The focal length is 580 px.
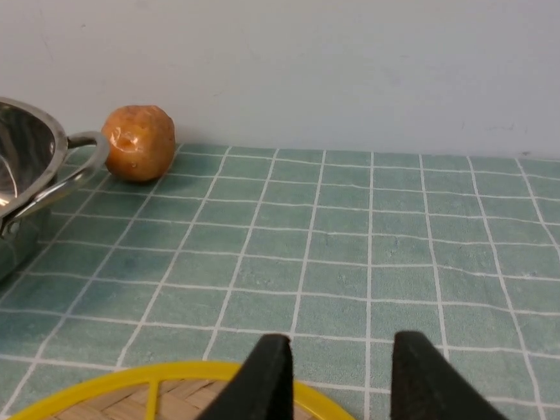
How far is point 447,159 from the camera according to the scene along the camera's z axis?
0.535 metres

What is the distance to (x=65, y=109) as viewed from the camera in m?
0.586

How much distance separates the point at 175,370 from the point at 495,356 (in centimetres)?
17.1

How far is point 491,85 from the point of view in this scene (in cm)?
50.4

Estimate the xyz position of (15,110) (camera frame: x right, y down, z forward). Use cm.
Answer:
(-19.6, -7.3, 45.4)

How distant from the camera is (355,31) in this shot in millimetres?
498

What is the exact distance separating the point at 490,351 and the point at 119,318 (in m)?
0.215

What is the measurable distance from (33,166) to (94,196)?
5.7cm

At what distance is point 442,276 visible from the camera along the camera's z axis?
0.378 m

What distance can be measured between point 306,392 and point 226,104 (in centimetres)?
34.2

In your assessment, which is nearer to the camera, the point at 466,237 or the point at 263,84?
the point at 466,237

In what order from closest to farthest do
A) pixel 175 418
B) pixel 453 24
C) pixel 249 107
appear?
1. pixel 175 418
2. pixel 453 24
3. pixel 249 107

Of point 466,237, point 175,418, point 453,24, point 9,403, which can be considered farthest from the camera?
point 453,24

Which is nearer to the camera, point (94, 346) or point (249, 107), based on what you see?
point (94, 346)

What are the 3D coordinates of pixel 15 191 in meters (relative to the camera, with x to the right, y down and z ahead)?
(-0.201, -0.014, 0.466)

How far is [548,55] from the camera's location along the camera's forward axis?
0.481m

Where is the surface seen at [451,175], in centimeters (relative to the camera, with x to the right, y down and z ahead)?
(15.1, -3.1, 50.8)

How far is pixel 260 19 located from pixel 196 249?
21.5 cm

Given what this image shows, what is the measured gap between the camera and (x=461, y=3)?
471 millimetres

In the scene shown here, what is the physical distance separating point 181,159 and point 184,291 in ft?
0.680

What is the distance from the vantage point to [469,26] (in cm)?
48.0

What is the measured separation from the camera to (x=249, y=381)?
0.308 feet

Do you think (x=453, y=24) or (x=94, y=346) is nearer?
(x=94, y=346)
